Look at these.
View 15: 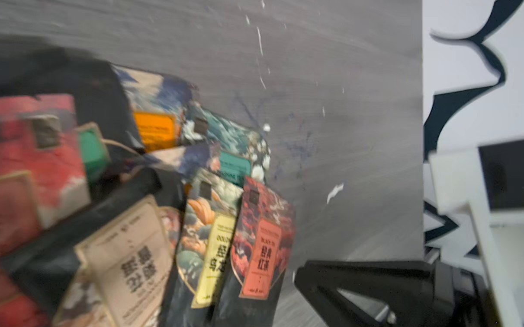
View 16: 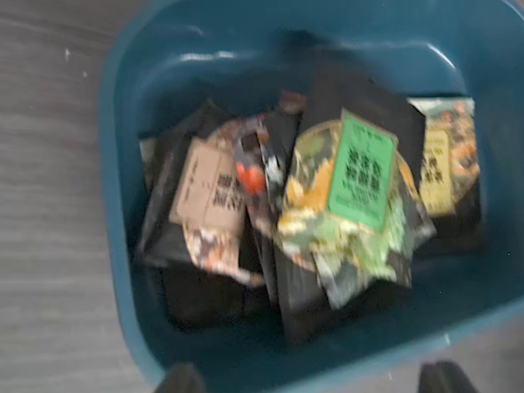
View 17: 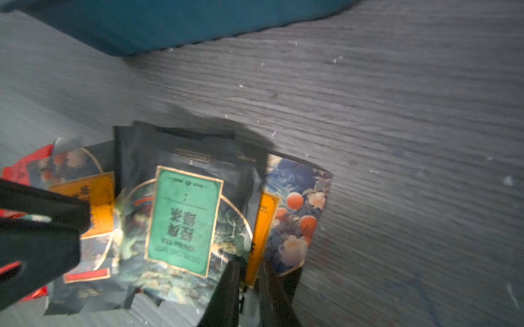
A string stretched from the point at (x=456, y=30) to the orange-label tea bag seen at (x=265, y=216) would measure 0.110 metres.
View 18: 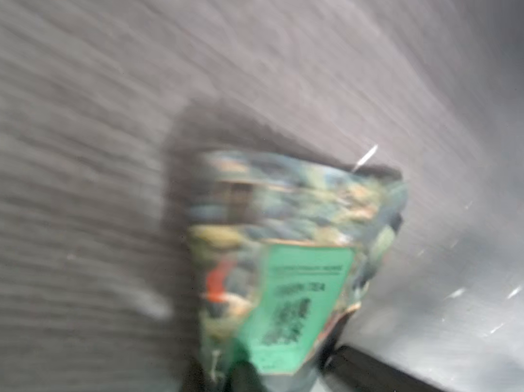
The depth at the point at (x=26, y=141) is 0.047 metres.
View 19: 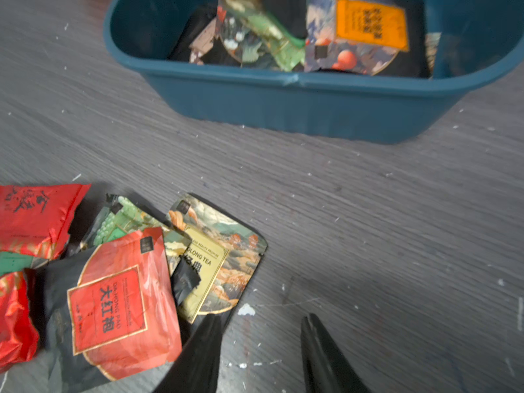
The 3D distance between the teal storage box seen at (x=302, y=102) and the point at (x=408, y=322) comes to 0.134 metres.
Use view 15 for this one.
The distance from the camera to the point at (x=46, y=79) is 0.090 metres.
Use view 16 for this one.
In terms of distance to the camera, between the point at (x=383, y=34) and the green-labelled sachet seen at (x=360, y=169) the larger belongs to the point at (x=383, y=34).
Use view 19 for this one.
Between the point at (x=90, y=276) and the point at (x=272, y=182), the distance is 0.130 metres.
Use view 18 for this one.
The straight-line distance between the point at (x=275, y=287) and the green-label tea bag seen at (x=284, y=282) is 0.003 metres.
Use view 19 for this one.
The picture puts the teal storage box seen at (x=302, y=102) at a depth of 0.133 metres.
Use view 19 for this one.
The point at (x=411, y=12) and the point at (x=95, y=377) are 0.290 metres apart.
